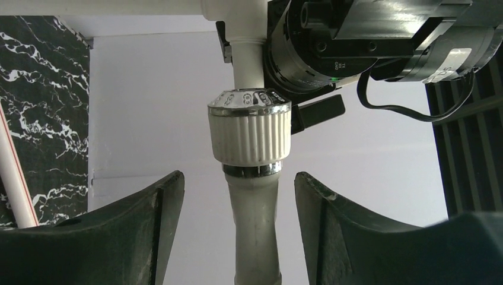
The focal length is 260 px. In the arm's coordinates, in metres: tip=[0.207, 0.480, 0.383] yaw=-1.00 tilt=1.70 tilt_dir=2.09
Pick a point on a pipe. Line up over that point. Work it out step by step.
Pipe: pixel (11, 171)
Going straight down, the gripper lands: left of the picture
Error right in the picture ≈ -0.174 m (measured in the arm's xy plane; from this camera angle, the point appears right of the landing spot)
Error up in the picture ≈ 0.208 m
Picture right, in the arm's axes = (cos(yaw), sin(yaw)) = (cos(-1.00), sin(-1.00)) = (0.540, -0.841)
Picture up, in the arm's axes = (-sin(yaw), cos(yaw)) = (0.841, 0.540)
Move = error right × picture right + error up × picture up = -0.174 × (0.540, -0.841) + 0.208 × (0.841, 0.540) = (0.081, 0.259) m
Goal = tip + move = (0.207, 0.480) + (0.081, 0.259) = (0.288, 0.739) m
Distance to move = √(0.081² + 0.259²) = 0.271 m
Already lined up (within 0.02 m)? 0.271 ≥ 0.02, so no
